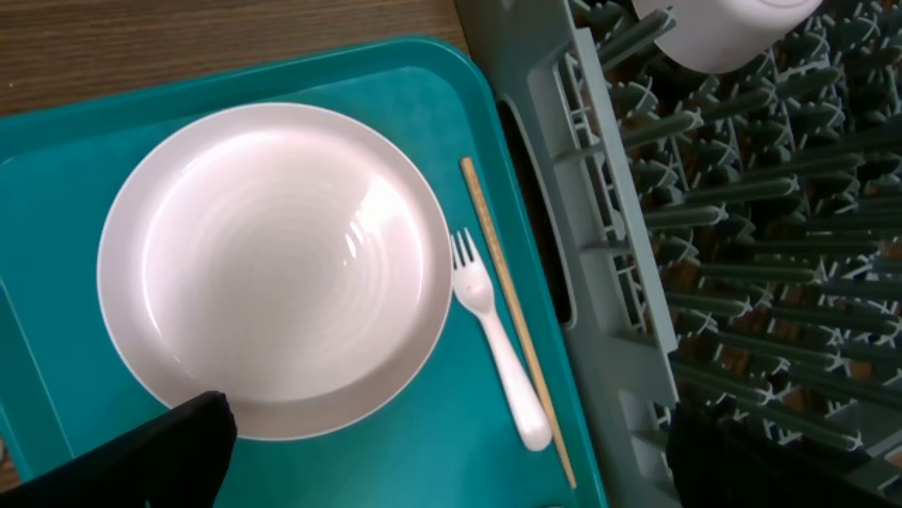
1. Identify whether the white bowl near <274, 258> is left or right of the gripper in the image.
left
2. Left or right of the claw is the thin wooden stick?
right
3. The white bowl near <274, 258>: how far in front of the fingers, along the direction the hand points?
16.7 cm
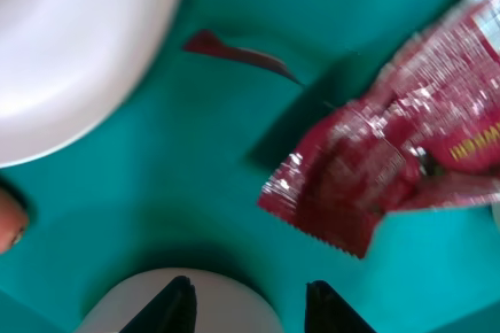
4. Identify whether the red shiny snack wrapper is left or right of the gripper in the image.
right
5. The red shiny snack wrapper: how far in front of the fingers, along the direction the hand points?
4.8 cm
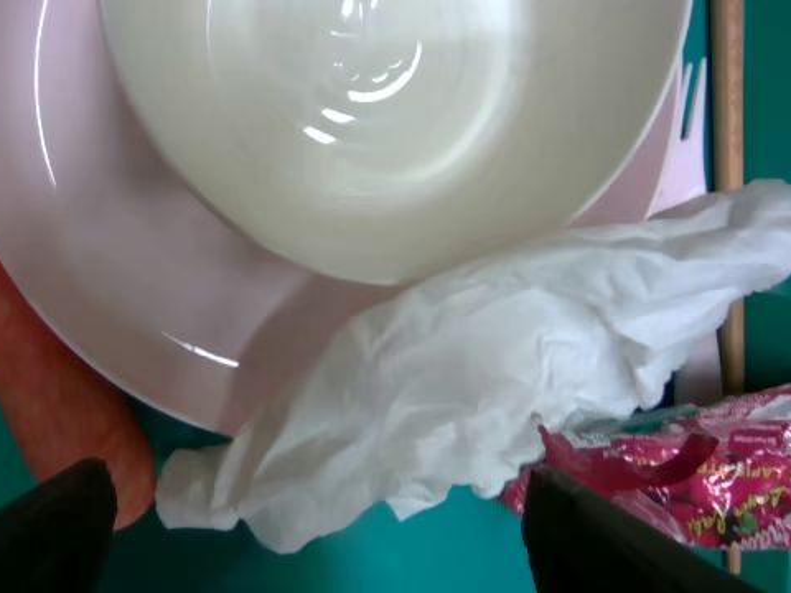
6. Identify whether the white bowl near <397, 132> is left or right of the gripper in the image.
right
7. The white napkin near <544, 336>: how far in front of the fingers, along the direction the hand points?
2.6 cm
